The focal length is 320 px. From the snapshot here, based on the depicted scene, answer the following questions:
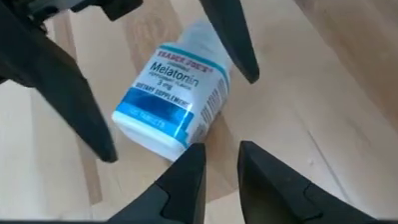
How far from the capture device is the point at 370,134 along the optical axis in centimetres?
19.1

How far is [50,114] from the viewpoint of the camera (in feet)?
0.806

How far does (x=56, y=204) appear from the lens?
20.9cm

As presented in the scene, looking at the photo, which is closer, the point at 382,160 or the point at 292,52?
the point at 382,160

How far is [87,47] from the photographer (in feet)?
0.896

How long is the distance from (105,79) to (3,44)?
12.4cm

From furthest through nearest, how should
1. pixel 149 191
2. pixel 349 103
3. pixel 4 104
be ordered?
pixel 4 104
pixel 349 103
pixel 149 191

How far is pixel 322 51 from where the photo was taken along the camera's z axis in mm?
225

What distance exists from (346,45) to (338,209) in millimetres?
188

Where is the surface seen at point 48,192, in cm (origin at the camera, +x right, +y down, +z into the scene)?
(-10.0, 5.3, 21.4)

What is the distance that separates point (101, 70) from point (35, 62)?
0.417 ft

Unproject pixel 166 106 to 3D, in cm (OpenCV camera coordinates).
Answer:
(-1.8, -0.3, 17.6)

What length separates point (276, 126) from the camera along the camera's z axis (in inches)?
8.08

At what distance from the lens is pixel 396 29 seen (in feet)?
0.726

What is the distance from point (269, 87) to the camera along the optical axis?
0.219 meters

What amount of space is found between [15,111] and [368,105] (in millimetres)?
257

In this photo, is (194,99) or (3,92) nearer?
(194,99)

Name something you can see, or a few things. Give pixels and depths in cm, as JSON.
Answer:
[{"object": "toppled bottle", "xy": [172, 104], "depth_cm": 17.6}]
